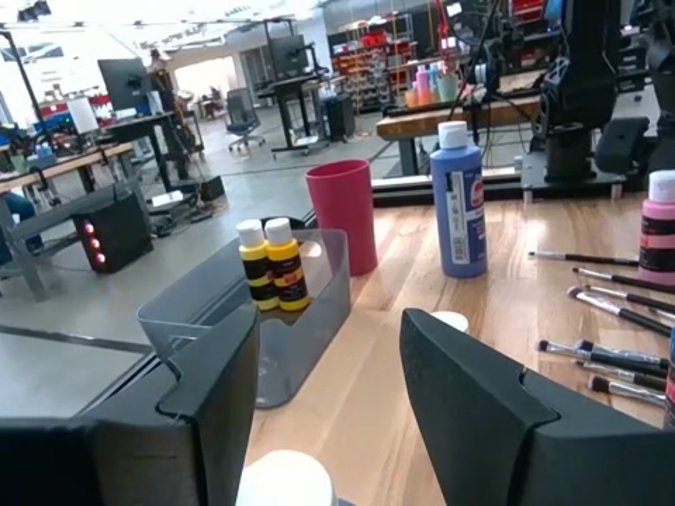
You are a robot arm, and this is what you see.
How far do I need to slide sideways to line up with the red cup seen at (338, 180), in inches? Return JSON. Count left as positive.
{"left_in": -1.5}

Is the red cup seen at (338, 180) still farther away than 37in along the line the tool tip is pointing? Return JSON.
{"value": false}

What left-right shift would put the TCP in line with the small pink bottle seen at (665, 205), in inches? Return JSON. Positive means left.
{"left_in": -11.9}

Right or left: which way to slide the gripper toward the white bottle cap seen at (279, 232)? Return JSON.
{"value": "left"}

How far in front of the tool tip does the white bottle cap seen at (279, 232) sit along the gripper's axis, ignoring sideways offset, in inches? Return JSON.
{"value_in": 12.8}

